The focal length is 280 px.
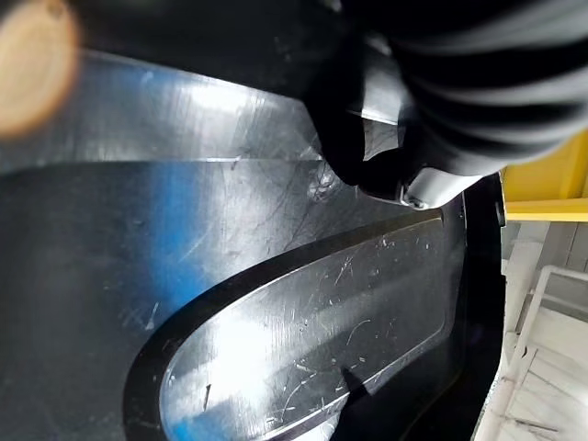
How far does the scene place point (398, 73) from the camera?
0.060m

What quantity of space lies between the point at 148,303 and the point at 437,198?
7.6 cm

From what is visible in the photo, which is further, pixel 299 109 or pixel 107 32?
pixel 299 109

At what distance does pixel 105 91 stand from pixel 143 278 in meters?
0.037

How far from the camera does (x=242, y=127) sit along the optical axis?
0.210 feet

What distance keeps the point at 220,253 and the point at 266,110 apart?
36 millimetres

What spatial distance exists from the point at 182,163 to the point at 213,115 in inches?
0.49

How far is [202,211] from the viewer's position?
65 mm

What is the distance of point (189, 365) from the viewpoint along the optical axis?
67 millimetres

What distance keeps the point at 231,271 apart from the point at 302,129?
42 mm

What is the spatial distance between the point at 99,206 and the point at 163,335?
0.032 m

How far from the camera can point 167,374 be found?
2.53 inches

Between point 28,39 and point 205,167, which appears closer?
point 28,39

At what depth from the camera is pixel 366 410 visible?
0.390ft

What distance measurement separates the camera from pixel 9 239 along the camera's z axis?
0.154ft

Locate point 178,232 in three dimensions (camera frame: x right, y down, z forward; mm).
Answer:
(-28, 1, 63)

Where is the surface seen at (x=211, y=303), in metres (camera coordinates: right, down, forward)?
(-0.023, 0.019, 0.070)

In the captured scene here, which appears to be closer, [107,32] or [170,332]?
[107,32]

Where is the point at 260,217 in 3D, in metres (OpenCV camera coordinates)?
(-0.011, -0.003, 0.075)

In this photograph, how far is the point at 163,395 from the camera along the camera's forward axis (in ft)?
0.210

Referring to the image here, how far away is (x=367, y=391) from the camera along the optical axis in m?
0.121
